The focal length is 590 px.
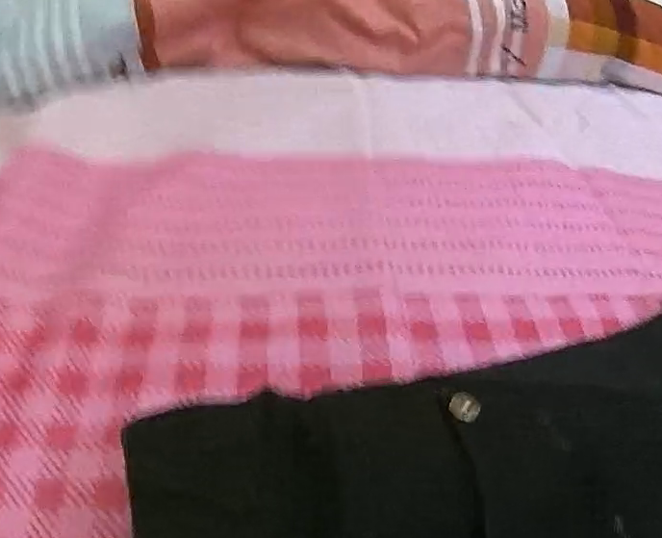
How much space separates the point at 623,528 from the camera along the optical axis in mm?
172

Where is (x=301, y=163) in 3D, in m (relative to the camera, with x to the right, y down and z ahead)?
(-0.019, -0.073, 0.401)

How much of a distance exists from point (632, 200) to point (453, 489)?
0.337 m

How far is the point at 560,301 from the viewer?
0.314 metres

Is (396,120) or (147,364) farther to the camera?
(396,120)

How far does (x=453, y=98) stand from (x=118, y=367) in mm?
381

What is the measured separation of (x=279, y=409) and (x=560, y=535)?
0.098m

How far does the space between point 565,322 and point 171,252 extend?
0.217m

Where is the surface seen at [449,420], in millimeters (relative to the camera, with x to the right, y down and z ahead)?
(39, 48, 185)

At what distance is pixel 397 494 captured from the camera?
0.161 m

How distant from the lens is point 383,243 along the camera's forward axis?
13.28 inches

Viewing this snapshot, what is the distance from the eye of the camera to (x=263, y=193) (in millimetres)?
369

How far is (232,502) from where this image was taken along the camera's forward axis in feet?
0.502

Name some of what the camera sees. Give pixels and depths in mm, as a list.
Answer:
- salmon-and-plaid pillow (406, 4): 523 mm

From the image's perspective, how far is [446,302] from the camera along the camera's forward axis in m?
0.304

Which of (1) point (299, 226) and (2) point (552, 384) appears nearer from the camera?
(2) point (552, 384)

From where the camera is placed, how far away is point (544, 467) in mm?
179

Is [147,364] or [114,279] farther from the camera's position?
[114,279]
